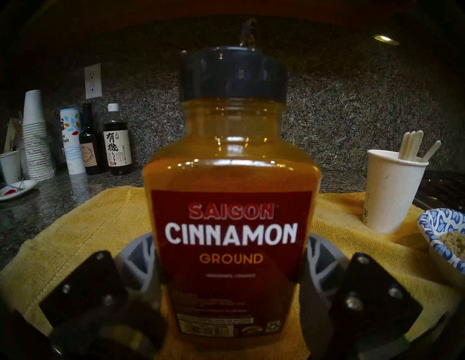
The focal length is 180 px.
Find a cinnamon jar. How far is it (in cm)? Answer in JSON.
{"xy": [230, 191], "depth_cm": 6.7}
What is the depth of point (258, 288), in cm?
8.0
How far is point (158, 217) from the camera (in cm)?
7.2
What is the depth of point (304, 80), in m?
0.478
